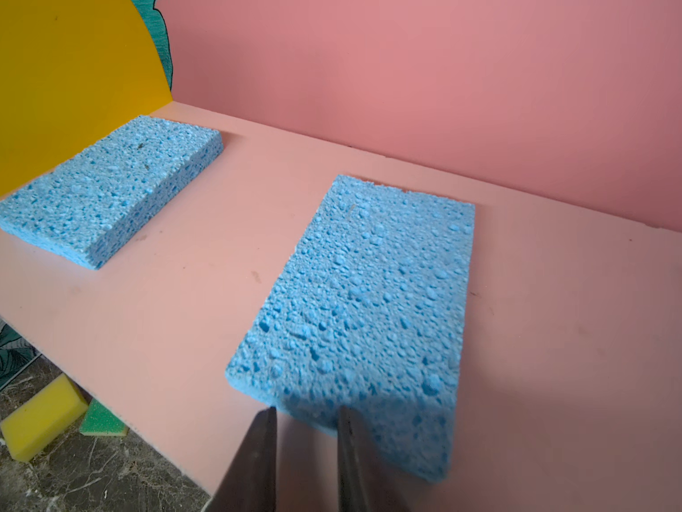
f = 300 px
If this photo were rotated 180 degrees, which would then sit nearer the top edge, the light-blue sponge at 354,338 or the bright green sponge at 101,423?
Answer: the bright green sponge
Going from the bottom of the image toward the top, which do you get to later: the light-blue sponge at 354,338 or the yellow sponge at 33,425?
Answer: the light-blue sponge
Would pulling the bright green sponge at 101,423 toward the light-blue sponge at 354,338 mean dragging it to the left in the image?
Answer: no
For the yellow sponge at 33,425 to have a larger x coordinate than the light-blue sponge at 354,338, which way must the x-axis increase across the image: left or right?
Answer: left
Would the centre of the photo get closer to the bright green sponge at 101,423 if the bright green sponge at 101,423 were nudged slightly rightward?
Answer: yes
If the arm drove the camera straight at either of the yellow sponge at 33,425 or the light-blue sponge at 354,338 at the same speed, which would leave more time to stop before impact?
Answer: the yellow sponge
